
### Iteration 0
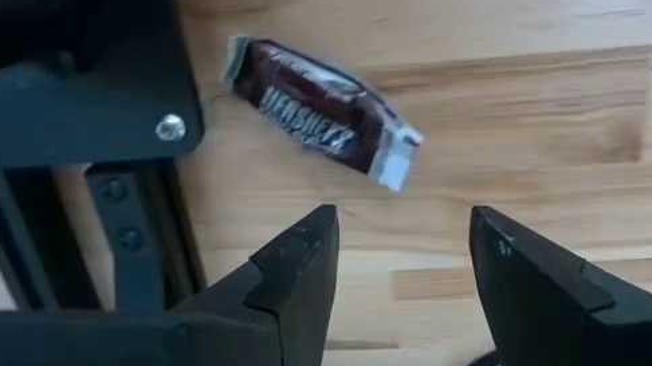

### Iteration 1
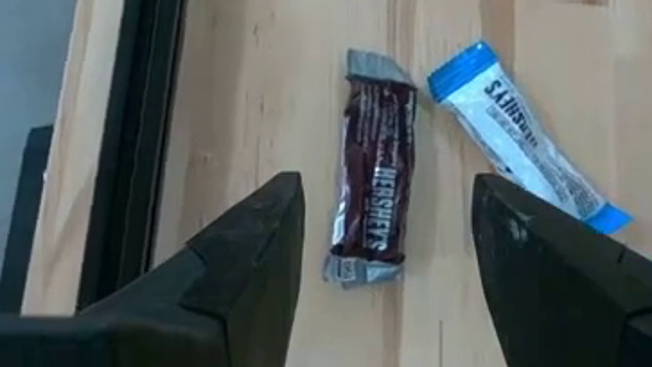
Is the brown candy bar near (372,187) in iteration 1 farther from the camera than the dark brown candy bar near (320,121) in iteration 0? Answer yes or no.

yes

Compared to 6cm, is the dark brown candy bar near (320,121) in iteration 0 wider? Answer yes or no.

no

